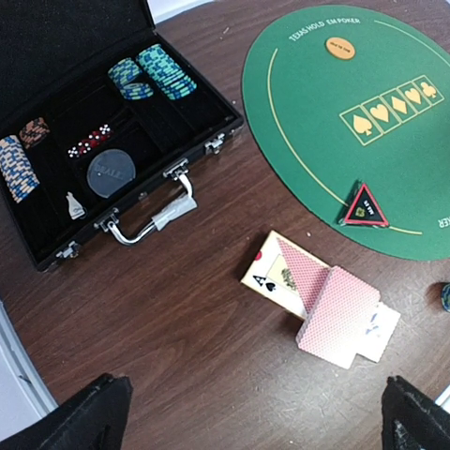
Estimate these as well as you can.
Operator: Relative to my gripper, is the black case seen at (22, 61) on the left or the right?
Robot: left
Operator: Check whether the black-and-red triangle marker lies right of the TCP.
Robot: yes
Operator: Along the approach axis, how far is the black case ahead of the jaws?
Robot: 0.284 meters
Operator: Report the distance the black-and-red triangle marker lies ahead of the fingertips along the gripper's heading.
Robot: 0.283 meters
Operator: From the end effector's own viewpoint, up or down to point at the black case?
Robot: up
